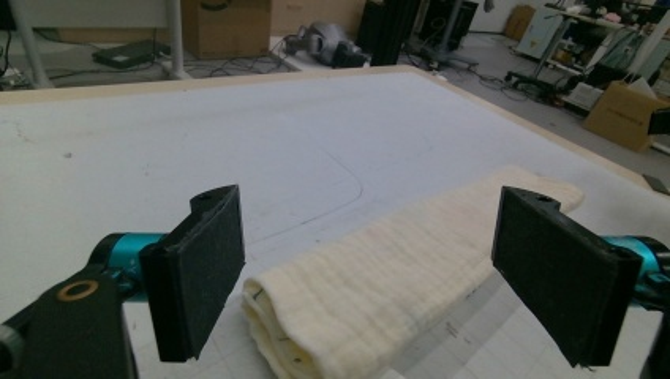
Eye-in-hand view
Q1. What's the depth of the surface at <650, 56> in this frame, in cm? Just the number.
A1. 297.6

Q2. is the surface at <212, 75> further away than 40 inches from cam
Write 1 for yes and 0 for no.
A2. 1

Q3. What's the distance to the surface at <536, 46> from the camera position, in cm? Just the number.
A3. 374.7

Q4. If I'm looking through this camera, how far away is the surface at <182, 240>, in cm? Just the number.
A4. 6.8

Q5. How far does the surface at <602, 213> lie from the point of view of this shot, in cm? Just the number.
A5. 33.8

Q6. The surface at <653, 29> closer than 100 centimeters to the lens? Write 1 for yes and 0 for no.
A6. 0

